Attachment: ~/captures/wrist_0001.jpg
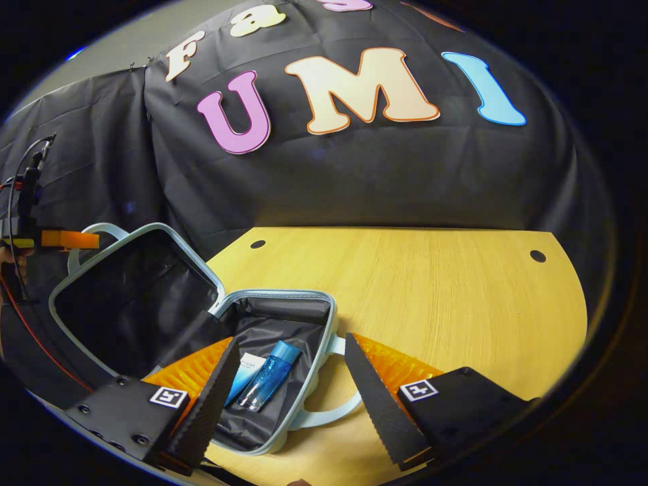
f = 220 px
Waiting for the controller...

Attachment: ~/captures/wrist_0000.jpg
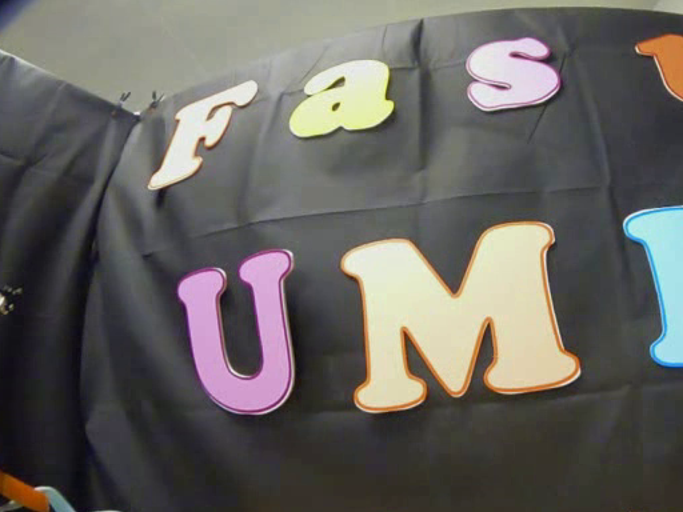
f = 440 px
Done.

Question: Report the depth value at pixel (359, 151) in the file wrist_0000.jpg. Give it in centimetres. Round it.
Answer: It's 79 cm away.

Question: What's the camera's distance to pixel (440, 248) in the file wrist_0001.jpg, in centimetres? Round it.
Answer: The depth is 51 cm.

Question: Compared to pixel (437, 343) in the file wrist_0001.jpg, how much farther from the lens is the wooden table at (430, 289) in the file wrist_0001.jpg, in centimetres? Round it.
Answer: Roughly 11 cm.

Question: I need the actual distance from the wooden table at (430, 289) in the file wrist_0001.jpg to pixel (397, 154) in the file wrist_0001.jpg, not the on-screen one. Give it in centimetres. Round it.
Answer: They're about 39 cm apart.

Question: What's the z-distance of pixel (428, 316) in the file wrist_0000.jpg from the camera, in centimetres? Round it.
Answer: Its depth is about 64 cm.

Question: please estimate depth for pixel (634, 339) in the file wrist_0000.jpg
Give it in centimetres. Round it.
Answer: Around 52 cm.

